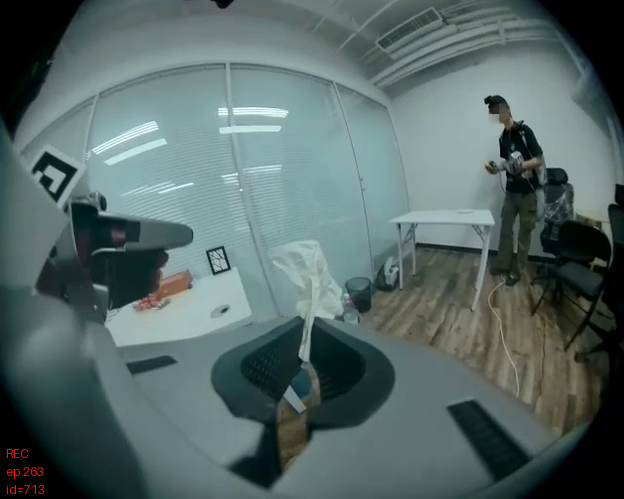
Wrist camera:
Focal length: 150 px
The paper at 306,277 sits 11.3 cm from the camera.
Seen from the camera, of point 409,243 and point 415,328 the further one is point 409,243.
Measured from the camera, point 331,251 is 123.9 cm away.
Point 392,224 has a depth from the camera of 169.4 cm.
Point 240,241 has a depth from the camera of 86.6 cm.
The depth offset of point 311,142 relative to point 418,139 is -49.8 cm.
